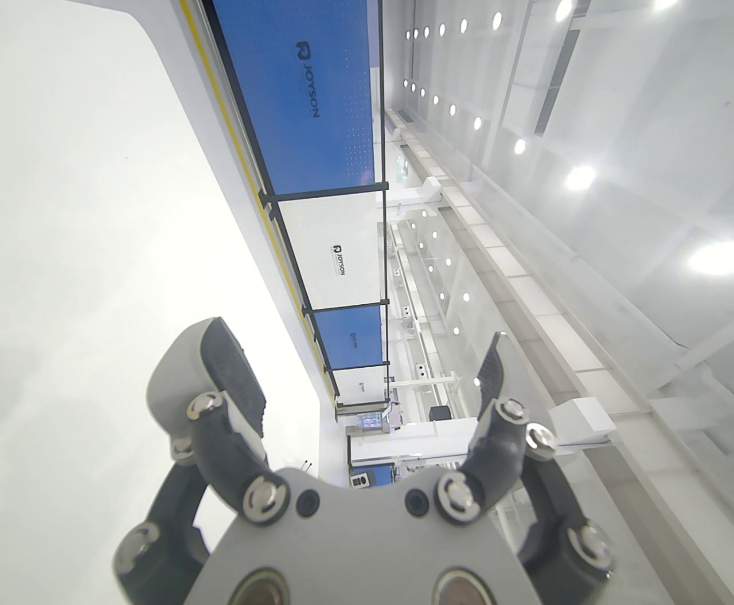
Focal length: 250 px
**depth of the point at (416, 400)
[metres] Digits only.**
4.86

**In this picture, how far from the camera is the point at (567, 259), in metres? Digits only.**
3.30

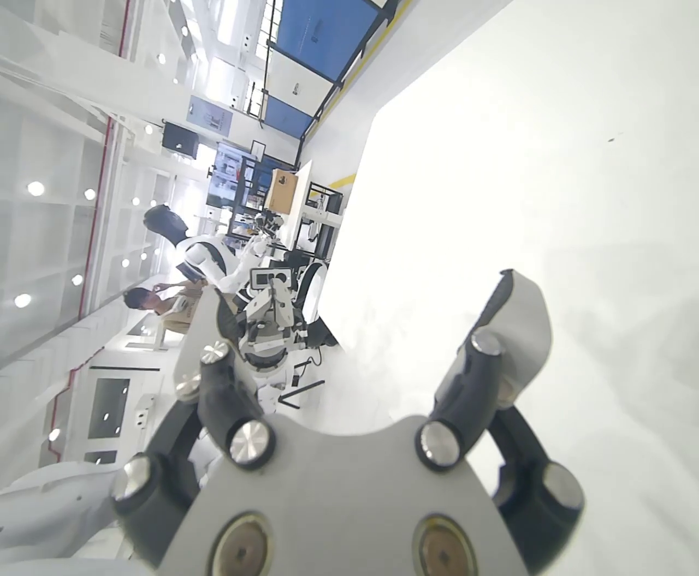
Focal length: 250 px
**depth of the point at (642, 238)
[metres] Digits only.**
0.17

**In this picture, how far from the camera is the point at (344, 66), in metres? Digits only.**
2.99

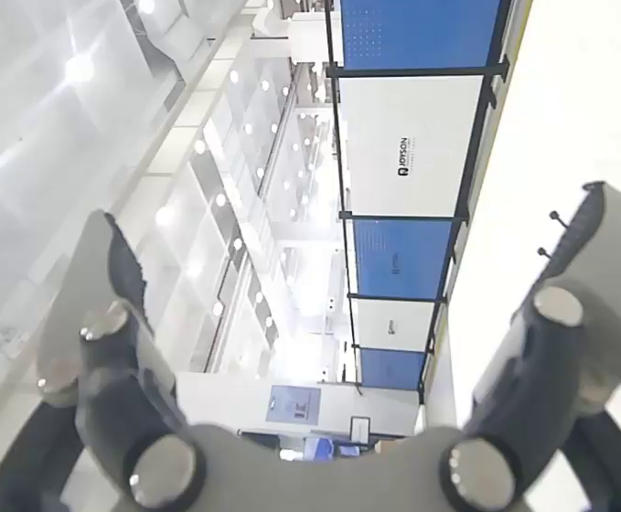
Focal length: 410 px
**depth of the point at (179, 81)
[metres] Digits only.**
4.28

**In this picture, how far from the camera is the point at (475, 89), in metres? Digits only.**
2.13

